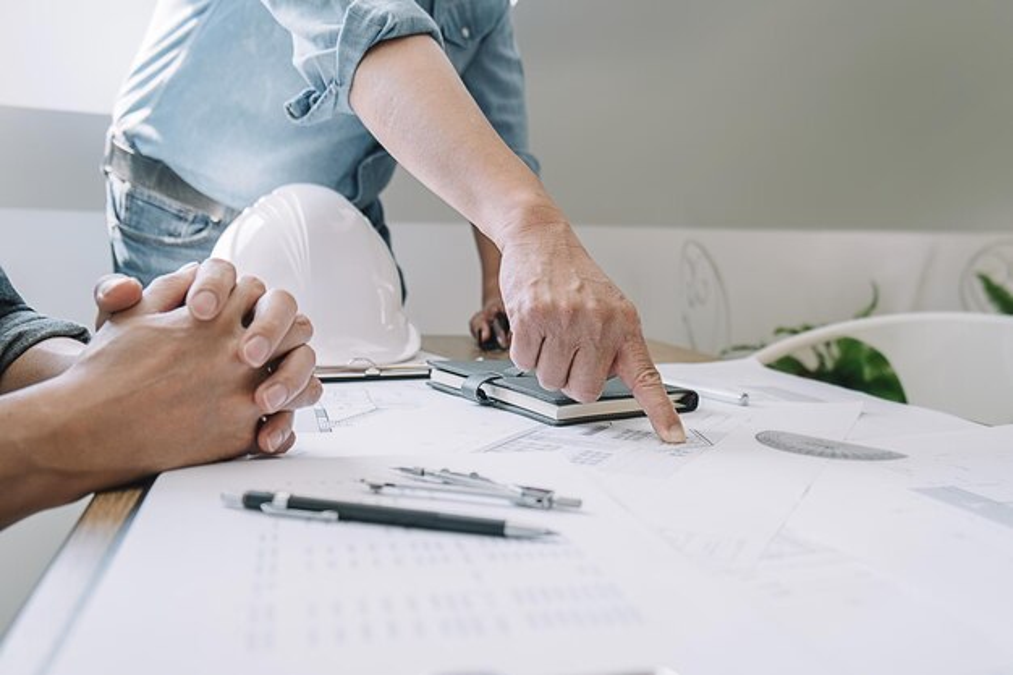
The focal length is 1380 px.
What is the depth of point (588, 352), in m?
0.857
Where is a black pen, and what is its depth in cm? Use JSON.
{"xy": [377, 513], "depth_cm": 64.2}
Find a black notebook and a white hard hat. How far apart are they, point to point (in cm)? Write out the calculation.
Black notebook: pixel (536, 397), depth ≈ 90.0 cm
White hard hat: pixel (326, 272), depth ≈ 113.9 cm
Difference in the image plane ≈ 19.2 cm
Depth difference = 113.9 − 90.0 = 23.9 cm
Straight-line distance = √(difference in the image plane² + depth difference²) = √(19.2² + 23.9²) = 30.7 cm
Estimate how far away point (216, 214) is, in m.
1.282
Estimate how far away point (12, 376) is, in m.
0.841
